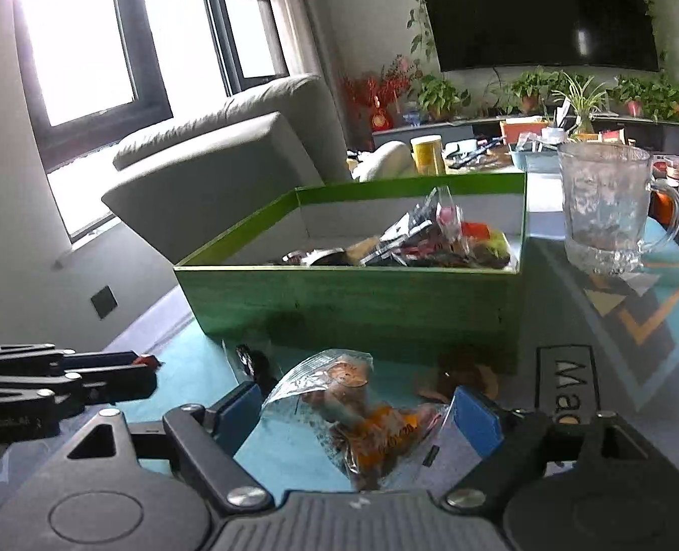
Say the depth of the brown snack at (459, 373). Measure in cm.
Around 19.7 cm.
What's the camera depth reading for the box at (353, 307), in cm?
23.0 cm, roughly.
Which object has the greater depth, the point at (431, 399) or the point at (90, 109)?
My answer is the point at (90, 109).
Tell me the distance between the box at (353, 307) and the brown snack at (459, 373). Measure in cm.
It's about 7.5 cm.
How far is it from the point at (101, 93) over to the point at (387, 149), in cm?
Approximately 115.2 cm.
Would you say the point at (669, 253) is behind the point at (101, 93), depth-wise, from the camera's view? Return a boolean.
False
What's farther from the viewpoint: the point at (454, 154) or the point at (193, 351)?
It would be the point at (454, 154).
What depth would a depth sensor at the camera report for the point at (387, 149), in cm?
104.6 cm, roughly.
